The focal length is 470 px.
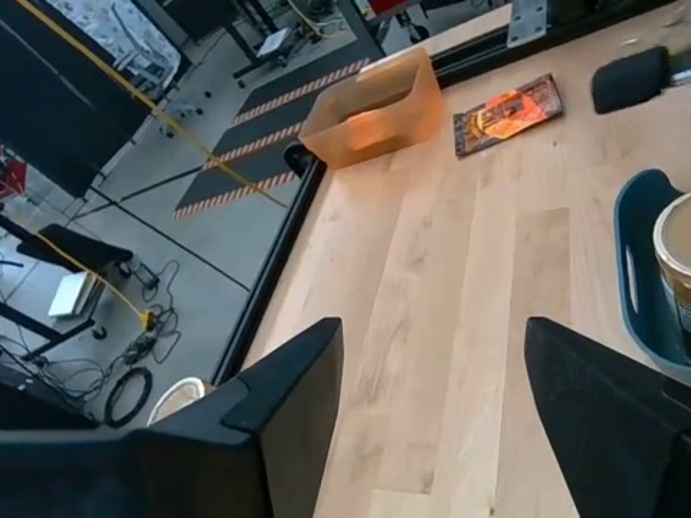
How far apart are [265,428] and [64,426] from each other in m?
2.512

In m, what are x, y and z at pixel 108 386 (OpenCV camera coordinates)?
(-1.166, 0.632, 2.405)

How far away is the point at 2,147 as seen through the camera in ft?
14.781

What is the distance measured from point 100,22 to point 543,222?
6.149 m

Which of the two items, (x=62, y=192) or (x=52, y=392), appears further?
(x=62, y=192)

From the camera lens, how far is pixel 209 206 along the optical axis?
3180mm

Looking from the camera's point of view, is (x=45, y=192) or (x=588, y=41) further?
(x=45, y=192)

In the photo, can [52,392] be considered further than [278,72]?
No

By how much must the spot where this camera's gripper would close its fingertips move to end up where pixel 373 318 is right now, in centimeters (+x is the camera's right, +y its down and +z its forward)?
(0.8, 3.8, 34.9)

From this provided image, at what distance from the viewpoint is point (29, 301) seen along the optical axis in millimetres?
3259

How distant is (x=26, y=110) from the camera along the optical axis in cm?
461.1

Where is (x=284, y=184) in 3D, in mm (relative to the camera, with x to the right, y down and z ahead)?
(-345, -427, 2738)

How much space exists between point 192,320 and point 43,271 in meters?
1.776

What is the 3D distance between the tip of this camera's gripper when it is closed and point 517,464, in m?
0.240

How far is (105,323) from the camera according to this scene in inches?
113.46

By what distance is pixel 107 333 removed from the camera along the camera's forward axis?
2.778 m

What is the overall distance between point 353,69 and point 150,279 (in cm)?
191.8

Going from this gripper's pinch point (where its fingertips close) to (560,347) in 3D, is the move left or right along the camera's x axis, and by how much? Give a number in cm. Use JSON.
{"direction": "right", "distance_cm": 2.0}

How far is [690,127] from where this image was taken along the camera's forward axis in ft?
1.239

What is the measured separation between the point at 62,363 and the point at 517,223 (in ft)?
10.190

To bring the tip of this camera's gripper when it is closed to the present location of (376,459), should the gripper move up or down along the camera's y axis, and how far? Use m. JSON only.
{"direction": "down", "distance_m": 0.136}

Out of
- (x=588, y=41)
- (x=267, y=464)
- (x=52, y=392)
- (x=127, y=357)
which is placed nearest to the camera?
(x=267, y=464)

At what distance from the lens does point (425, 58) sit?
0.612m

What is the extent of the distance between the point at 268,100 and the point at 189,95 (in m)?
1.962

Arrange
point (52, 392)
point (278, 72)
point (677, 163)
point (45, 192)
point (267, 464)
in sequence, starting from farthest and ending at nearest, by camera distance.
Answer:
point (45, 192), point (278, 72), point (52, 392), point (677, 163), point (267, 464)

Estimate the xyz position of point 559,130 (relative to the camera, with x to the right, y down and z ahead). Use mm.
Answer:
(224, -135, 470)

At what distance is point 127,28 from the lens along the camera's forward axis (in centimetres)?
520.9
